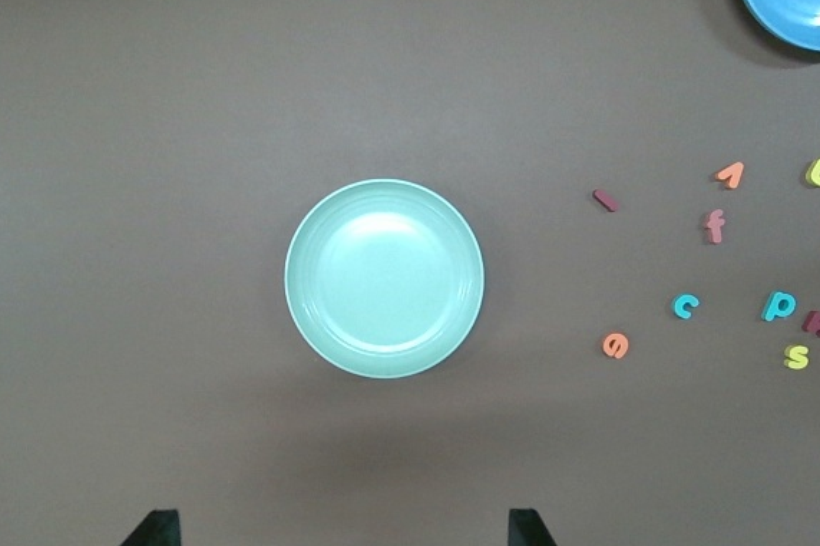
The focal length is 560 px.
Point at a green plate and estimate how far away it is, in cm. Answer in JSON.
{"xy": [384, 277], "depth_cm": 56.8}
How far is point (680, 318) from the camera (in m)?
0.571
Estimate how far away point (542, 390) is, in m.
0.585
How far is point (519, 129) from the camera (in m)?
0.551
